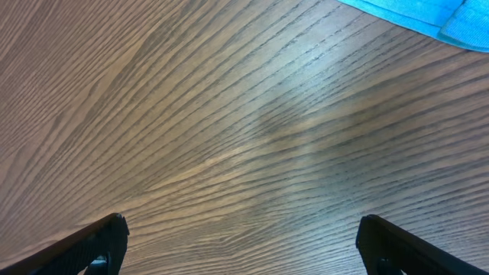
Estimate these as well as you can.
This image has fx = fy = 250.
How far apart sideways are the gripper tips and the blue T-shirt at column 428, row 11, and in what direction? 10.7 cm to the right
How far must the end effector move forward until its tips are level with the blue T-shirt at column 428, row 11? 8.8 cm
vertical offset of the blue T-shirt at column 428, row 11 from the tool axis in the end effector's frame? 7.8 cm up
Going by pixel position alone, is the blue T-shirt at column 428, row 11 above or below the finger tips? above
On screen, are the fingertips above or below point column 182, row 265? above
